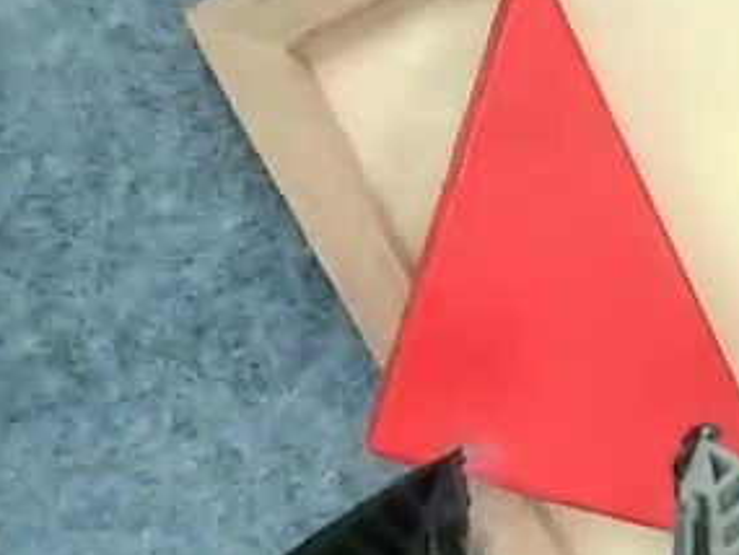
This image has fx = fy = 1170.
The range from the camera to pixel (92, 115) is 7 inches.
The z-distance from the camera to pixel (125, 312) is 7 inches.
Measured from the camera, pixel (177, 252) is 7 inches away.
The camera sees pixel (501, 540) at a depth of 7 inches.
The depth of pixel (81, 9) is 7 inches.
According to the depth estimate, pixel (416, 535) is 5 inches from the camera.
